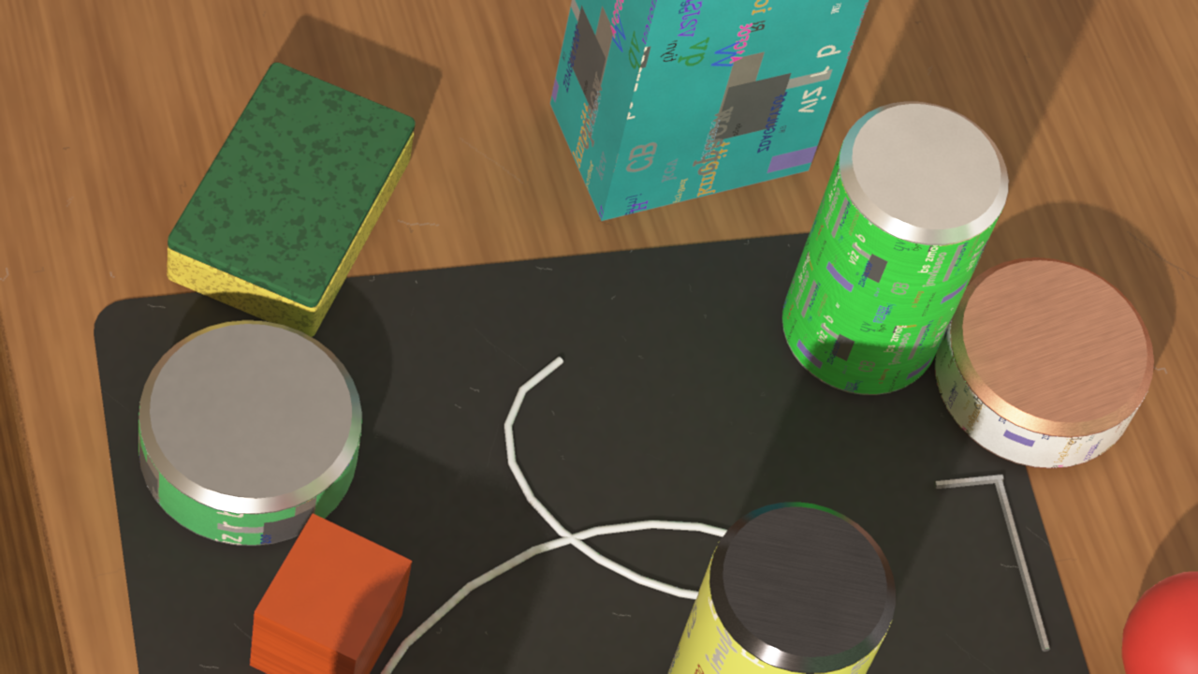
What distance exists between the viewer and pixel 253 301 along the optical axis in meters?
1.157

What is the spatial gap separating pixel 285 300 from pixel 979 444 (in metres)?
0.287

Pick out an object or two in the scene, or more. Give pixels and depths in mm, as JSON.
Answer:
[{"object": "block", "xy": [329, 605], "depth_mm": 1054}, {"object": "can", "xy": [1044, 362], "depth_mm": 1166}]

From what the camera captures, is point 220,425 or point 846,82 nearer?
point 220,425

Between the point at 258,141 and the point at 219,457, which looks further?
the point at 258,141

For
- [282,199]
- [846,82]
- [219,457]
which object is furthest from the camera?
[846,82]

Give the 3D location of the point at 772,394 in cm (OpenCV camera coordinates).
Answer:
(7.1, 2.4, 118.2)

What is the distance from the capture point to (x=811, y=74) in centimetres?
117.5

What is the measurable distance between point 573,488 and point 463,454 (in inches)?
1.79

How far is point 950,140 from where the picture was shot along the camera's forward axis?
1.109 m

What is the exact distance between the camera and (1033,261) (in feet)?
3.910

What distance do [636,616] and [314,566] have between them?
0.444 ft

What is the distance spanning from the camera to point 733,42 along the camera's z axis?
1.132 meters

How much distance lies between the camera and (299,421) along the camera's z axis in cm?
110.5

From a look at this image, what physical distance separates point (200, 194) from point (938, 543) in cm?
32.7

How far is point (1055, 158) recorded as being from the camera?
126.6 cm

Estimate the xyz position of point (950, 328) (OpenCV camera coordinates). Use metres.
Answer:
(0.143, -0.004, 1.175)

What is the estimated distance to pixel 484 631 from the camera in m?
1.109
